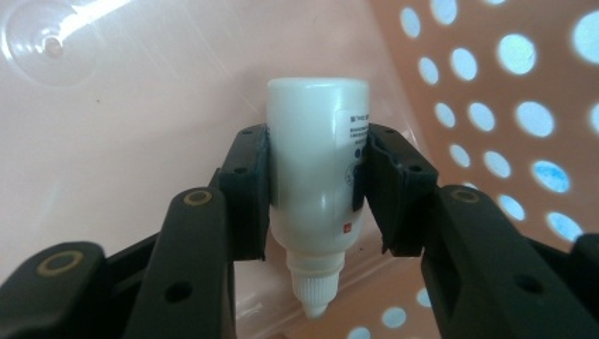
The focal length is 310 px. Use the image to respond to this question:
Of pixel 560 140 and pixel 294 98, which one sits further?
pixel 294 98

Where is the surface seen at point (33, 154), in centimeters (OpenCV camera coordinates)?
(-8.8, -0.5, 10.1)

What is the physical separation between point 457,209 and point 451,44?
42 millimetres

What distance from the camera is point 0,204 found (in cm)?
10.3

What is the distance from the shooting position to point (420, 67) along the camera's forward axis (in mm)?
95

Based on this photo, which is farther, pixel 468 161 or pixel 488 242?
pixel 468 161

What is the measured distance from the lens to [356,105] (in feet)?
0.28

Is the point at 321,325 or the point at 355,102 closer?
the point at 355,102

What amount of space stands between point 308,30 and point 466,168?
7.0 centimetres

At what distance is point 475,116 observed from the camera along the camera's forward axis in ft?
0.27

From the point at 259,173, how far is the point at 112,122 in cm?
5.8

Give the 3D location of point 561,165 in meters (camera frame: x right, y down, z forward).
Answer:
(0.057, -0.001, 0.067)

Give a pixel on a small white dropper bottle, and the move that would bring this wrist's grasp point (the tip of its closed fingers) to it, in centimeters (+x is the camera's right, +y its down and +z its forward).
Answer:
(317, 177), offset (0.0, 0.7, -1.8)

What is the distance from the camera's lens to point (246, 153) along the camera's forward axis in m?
0.09

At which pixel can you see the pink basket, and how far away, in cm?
[495,91], 7.3 cm

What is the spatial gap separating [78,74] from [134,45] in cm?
2.0

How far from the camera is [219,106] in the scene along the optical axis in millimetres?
106

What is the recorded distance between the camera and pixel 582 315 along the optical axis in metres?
0.05

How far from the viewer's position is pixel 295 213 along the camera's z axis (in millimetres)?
96
